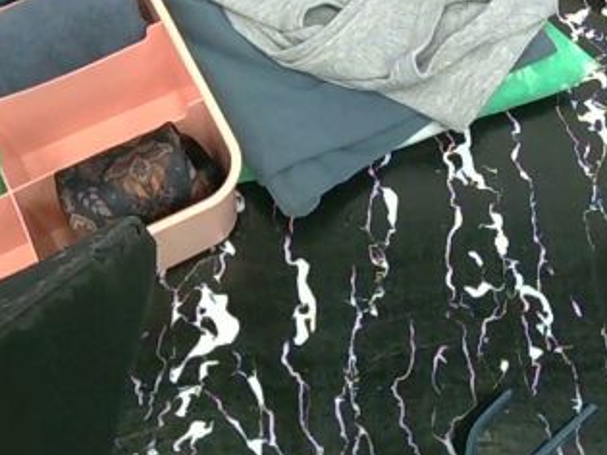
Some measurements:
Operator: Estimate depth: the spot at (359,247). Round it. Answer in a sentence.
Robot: The spot at (359,247) appears at a camera distance of 0.48 m.
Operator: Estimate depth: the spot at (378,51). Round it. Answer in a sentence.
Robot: The spot at (378,51) appears at a camera distance of 0.46 m.
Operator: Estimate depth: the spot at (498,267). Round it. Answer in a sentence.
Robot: The spot at (498,267) appears at a camera distance of 0.47 m.
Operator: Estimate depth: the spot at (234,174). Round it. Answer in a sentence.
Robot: The spot at (234,174) appears at a camera distance of 0.41 m.
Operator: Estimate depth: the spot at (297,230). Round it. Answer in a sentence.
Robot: The spot at (297,230) appears at a camera distance of 0.48 m.
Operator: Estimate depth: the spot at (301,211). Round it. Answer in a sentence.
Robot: The spot at (301,211) appears at a camera distance of 0.46 m.
